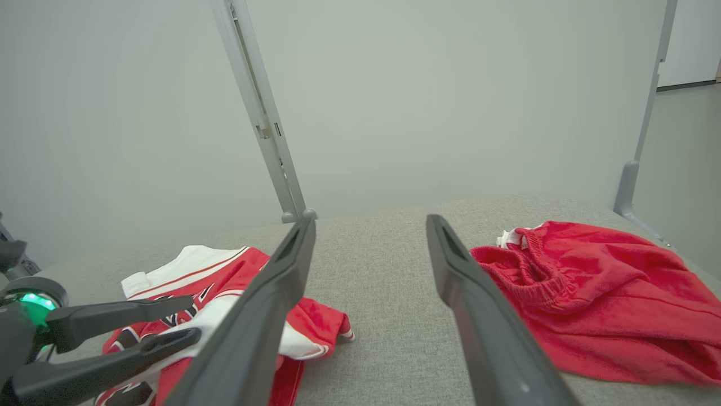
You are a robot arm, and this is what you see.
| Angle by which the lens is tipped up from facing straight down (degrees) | 66 |
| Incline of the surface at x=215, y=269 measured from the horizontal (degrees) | 9 |
